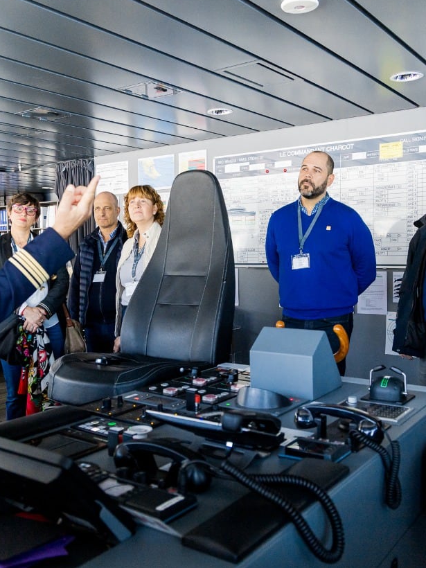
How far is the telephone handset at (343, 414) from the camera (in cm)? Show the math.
Edges: (302, 406), (384, 434)
Physical size: about 18.4 cm
Size in the image = sqrt((384 - 302)^2 + (434 - 406)^2) = 87 px
Focal length: about 570 px
Distance from the camera = focal length * physical size / size in the image = 570 * 18.4 / 87 = 120.6 cm
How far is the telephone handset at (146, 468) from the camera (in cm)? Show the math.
Edges: (111, 448), (214, 475)
Physical size: about 17.7 cm
Size in the image = sqrt((214 - 111)^2 + (475 - 448)^2) = 106 px
Distance from the camera = focal length * physical size / size in the image = 570 * 17.7 / 106 = 95.2 cm
